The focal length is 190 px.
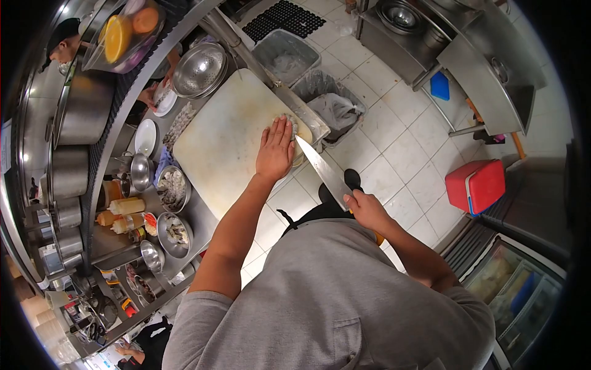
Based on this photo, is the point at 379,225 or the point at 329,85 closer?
the point at 379,225

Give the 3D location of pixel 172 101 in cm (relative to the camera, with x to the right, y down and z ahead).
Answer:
(-47.6, -35.1, 62.3)

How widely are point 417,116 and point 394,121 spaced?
0.659 feet

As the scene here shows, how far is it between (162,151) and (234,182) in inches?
15.55

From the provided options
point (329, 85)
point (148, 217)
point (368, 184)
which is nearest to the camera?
point (148, 217)

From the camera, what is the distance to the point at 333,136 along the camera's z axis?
998 mm

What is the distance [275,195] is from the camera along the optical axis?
1.392 meters

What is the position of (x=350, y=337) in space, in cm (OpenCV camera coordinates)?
(7.0, 16.9, 15.5)

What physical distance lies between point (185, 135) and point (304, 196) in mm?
959

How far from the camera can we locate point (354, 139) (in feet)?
4.162

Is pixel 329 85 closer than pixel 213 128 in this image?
No

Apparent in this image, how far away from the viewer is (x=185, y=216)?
26.80 inches

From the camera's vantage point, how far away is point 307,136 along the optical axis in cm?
48.7

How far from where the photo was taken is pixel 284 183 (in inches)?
54.47

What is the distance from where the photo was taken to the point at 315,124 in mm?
531

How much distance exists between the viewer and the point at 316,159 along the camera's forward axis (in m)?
0.479

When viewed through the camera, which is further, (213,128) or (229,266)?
(213,128)

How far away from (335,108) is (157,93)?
884 millimetres

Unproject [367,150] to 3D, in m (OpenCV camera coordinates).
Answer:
(0.558, -0.253, 1.251)

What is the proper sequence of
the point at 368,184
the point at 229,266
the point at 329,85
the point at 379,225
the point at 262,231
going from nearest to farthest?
the point at 229,266
the point at 379,225
the point at 329,85
the point at 368,184
the point at 262,231

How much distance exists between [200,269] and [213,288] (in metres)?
0.048

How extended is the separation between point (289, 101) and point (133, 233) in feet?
2.870

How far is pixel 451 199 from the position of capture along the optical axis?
1.127m
